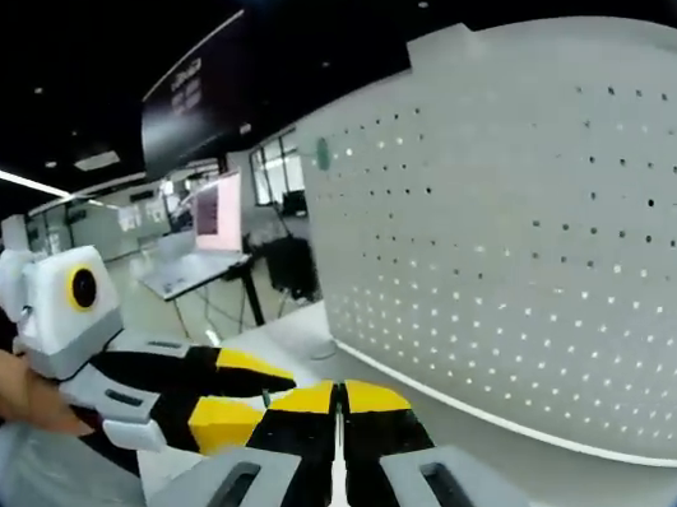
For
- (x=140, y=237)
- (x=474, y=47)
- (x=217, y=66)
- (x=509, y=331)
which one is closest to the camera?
(x=474, y=47)

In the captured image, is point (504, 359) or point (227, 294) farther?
point (227, 294)

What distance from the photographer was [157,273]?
0.722m

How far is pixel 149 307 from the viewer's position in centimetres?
270.4

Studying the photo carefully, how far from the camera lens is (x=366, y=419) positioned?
2.84 inches

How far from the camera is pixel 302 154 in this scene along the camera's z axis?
381 millimetres

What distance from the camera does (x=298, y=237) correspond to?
270.2 centimetres

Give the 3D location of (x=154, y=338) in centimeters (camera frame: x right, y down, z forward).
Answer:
(-12.3, 5.7, 14.4)

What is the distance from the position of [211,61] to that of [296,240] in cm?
217.0

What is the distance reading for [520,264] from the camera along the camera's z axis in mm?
187

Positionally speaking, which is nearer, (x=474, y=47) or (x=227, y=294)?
(x=474, y=47)

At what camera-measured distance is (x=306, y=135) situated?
1.182 feet

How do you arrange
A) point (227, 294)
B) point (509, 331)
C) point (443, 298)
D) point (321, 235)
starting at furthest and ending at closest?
point (227, 294) → point (321, 235) → point (443, 298) → point (509, 331)

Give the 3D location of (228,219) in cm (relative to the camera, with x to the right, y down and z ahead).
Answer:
(-31.2, -9.6, 72.0)

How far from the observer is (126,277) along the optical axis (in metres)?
3.503

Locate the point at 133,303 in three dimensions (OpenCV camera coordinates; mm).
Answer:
(-2752, 672, 2811)

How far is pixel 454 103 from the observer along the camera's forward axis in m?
0.190

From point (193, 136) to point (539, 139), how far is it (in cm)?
73.6

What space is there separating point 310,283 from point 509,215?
8.223 ft

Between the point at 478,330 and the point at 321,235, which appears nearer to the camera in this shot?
the point at 478,330

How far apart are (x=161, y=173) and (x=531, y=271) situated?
95.6cm

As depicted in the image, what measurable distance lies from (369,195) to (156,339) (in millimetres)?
255

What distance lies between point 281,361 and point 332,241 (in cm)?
22.5
